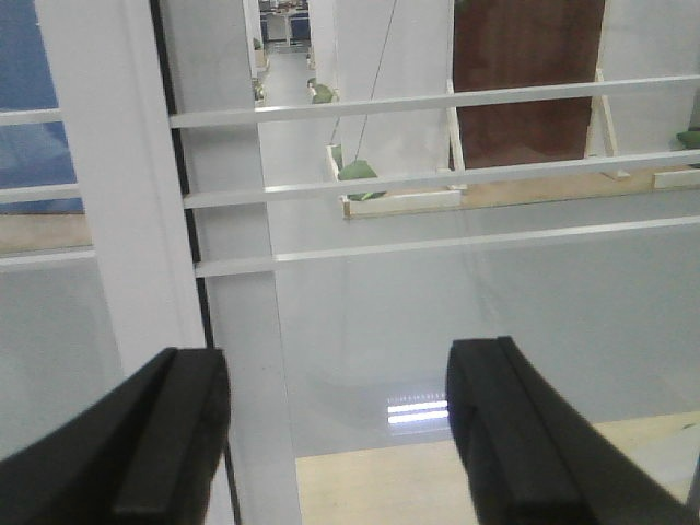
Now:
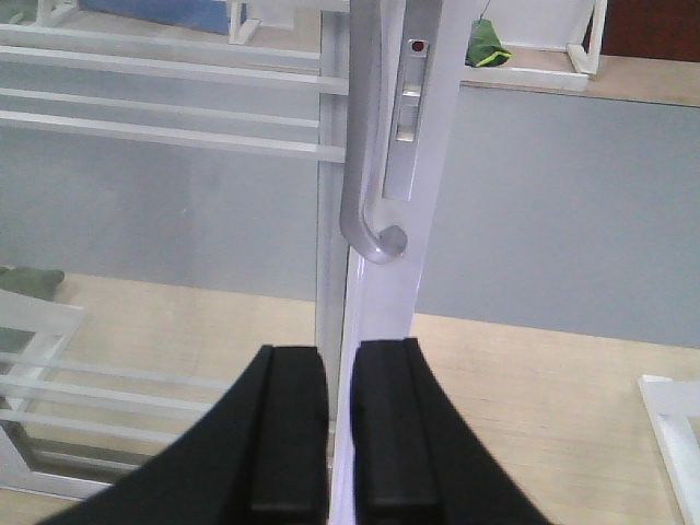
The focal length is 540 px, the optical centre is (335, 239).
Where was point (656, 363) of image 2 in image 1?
hidden
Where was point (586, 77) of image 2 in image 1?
[459, 192]
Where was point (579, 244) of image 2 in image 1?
hidden
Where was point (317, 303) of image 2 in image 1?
hidden
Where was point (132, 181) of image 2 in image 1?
out of view
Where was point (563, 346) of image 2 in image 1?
hidden
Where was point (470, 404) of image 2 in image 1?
out of view
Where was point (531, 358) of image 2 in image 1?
hidden
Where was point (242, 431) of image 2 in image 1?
on the gripper
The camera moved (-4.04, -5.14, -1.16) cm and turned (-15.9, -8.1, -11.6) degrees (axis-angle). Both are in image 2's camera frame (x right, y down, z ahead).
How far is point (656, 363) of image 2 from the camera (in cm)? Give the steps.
Same point in image 1: hidden, so can't triangulate
Estimated depth ≈ 131.8 cm
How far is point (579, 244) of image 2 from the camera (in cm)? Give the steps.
Same point in image 1: hidden, so can't triangulate
Estimated depth ≈ 171.3 cm
